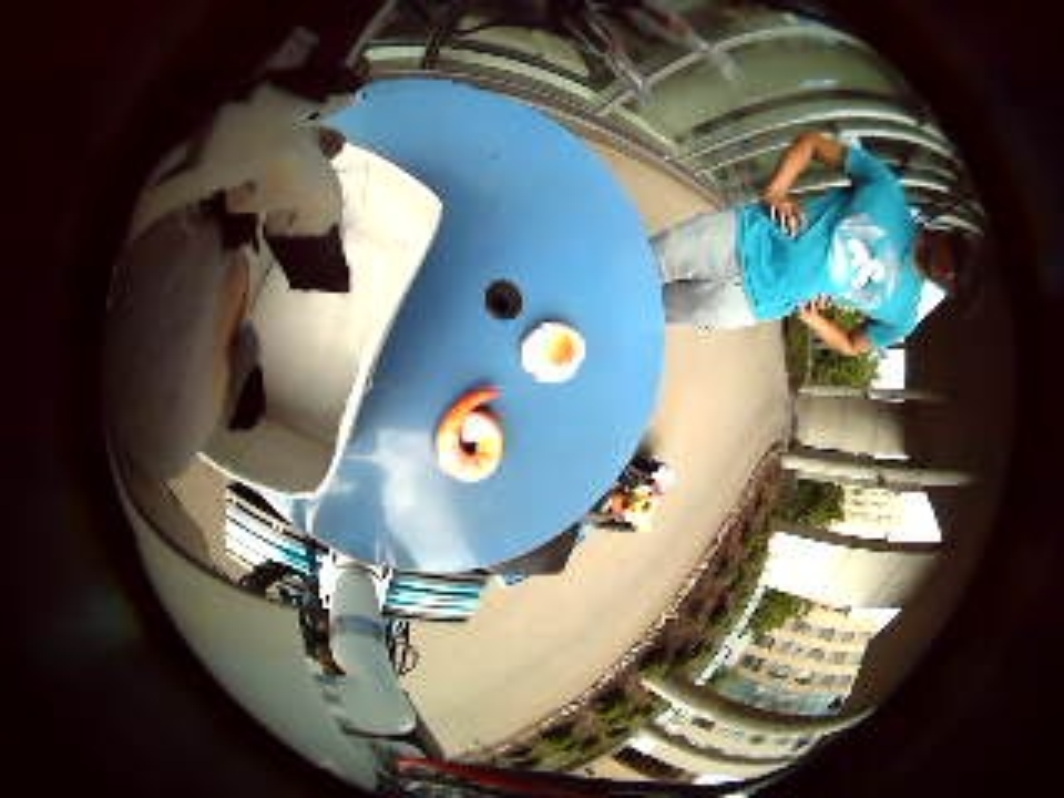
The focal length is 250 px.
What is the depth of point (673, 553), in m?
2.384
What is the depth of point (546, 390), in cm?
49.0
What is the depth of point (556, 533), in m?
0.519
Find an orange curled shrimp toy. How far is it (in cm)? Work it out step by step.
Location: (470, 430)
Endpoints: (437, 433), (500, 433)
Size in the image = 500 - 437 = 63 px
Actual size ≈ 9.8 cm
Depth = focal length * actual size / size in the image = 250 * 9.8 / 63 = 38.9 cm
